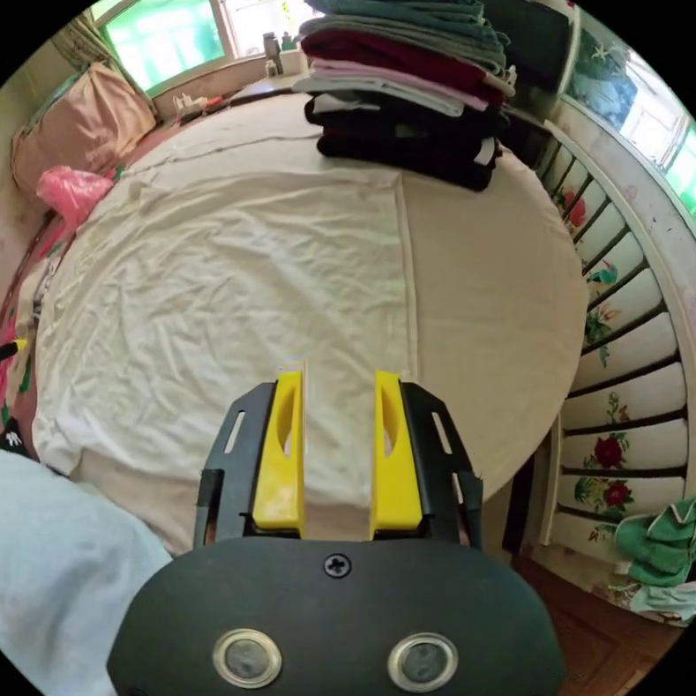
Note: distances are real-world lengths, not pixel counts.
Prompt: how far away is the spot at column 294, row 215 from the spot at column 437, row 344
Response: Approx. 11.4 inches

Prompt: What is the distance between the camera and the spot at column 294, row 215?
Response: Approx. 14.2 inches

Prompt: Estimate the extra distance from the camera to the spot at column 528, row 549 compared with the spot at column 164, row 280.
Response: Approx. 12.9 inches

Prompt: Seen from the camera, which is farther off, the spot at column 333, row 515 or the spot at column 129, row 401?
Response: The spot at column 129, row 401

